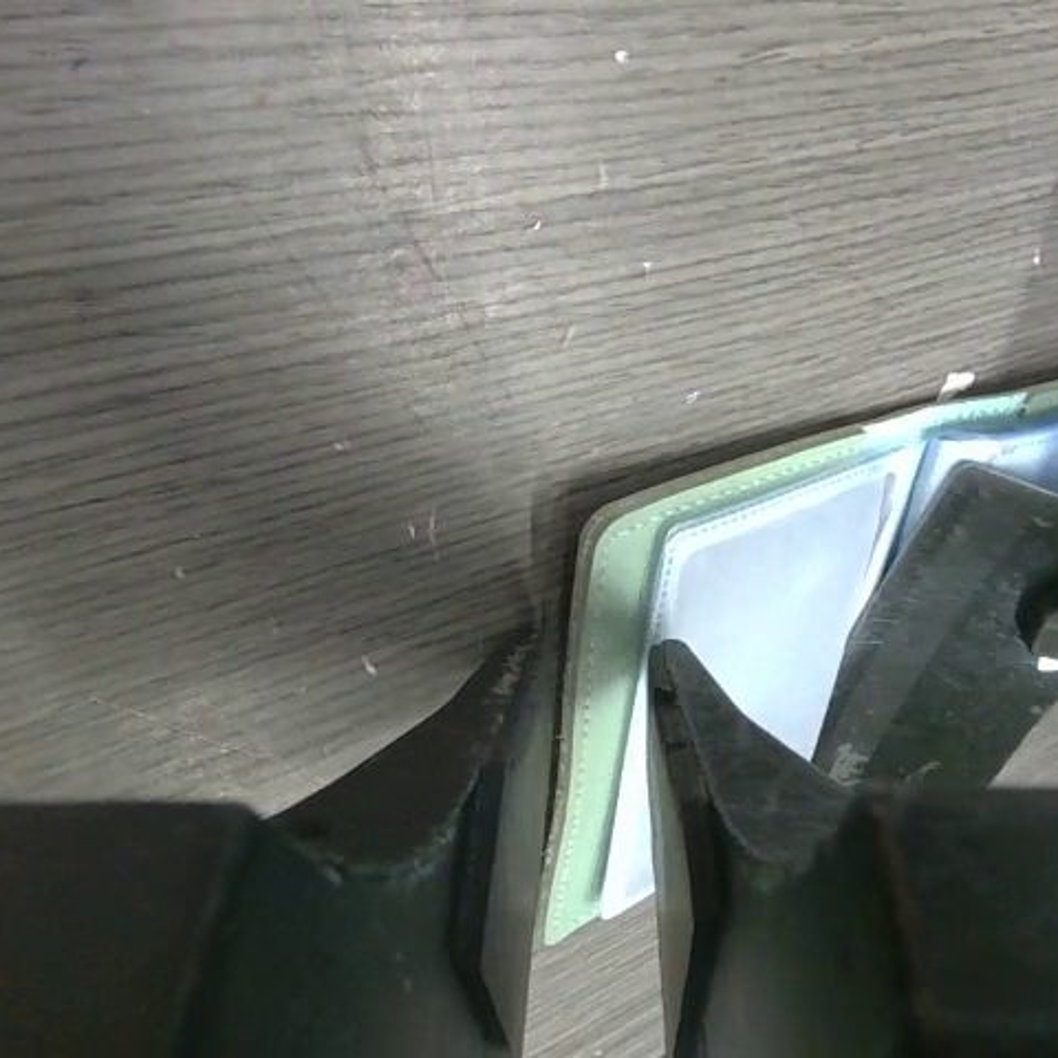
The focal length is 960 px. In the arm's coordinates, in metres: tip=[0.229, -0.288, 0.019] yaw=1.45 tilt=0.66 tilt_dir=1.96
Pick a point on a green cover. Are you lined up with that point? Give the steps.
Green cover: pixel (611, 618)
Where the gripper would land if lowered straight down: (579, 637)
Error right in the picture: about 0.006 m
Error up in the picture: about 0.001 m
Picture right, in the arm's axes = (cos(yaw), sin(yaw)) = (cos(1.45), sin(1.45)) = (0.121, 0.993)
Picture up, in the arm's axes = (-sin(yaw), cos(yaw)) = (-0.993, 0.121)
Move = error right * picture right + error up * picture up = 0.006 * (0.121, 0.993) + 0.001 * (-0.993, 0.121) = (0.000, 0.006) m
New position = tip + move = (0.229, -0.288) + (0.000, 0.006) = (0.229, -0.282) m
Distance to move = sqrt(0.000^2 + 0.006^2) = 0.006 m
Lined up (within 0.02 m)? 0.006 < 0.02, so yes
